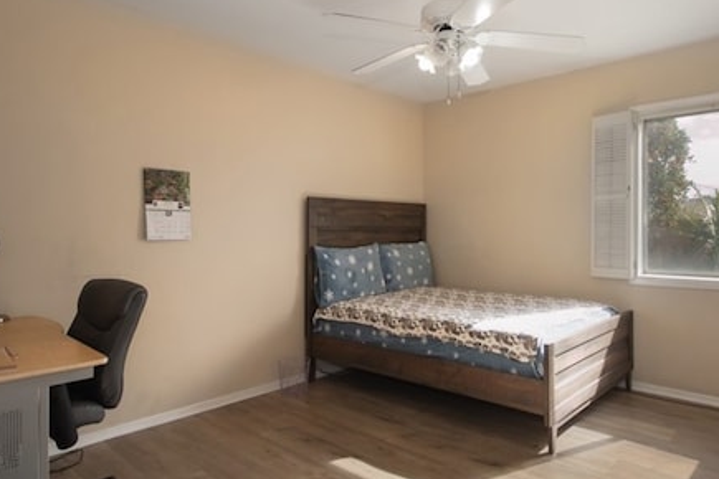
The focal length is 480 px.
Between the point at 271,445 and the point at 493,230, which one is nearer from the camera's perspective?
the point at 271,445

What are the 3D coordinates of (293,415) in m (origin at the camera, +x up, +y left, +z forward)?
(-1.20, 0.43, 3.29)

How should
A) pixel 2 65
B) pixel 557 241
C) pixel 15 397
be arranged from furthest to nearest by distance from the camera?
pixel 557 241
pixel 2 65
pixel 15 397

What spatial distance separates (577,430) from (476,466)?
32.6 inches

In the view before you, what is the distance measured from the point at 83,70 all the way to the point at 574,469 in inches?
138

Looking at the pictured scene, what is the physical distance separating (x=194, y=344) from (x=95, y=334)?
1151 mm

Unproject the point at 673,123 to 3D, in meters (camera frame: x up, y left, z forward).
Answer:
(0.89, -2.40, 3.40)

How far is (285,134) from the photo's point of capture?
390 centimetres

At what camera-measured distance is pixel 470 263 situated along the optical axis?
4.63 m

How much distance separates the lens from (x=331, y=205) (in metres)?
4.15

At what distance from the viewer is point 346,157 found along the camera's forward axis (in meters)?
4.35

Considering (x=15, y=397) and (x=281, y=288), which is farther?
(x=281, y=288)

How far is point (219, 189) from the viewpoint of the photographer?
3.52 meters

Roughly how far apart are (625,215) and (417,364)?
1.98 m

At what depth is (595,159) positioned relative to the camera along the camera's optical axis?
3657 mm

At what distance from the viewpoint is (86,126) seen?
2.98 metres

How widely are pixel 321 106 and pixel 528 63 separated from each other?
174cm

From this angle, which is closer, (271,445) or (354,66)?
(271,445)

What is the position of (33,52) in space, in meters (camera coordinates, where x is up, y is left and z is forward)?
(1.01, 1.73, 2.83)

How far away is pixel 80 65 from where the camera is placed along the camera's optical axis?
9.72ft

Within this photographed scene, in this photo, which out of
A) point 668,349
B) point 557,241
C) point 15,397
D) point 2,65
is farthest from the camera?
point 557,241

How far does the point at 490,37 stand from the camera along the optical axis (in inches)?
94.9

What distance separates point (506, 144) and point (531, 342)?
2.32 m
